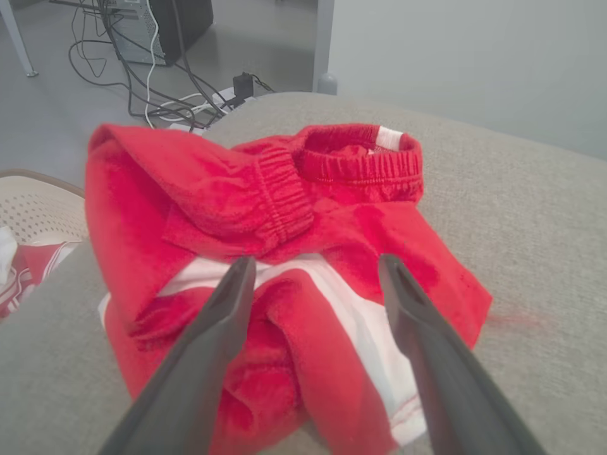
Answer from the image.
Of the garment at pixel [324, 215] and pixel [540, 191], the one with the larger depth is pixel [540, 191].
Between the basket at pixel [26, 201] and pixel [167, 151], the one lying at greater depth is the basket at pixel [26, 201].
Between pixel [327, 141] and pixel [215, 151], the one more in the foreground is pixel [215, 151].
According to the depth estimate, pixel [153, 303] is 126 mm from the camera.
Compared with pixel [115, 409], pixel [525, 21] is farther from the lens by 258 mm.
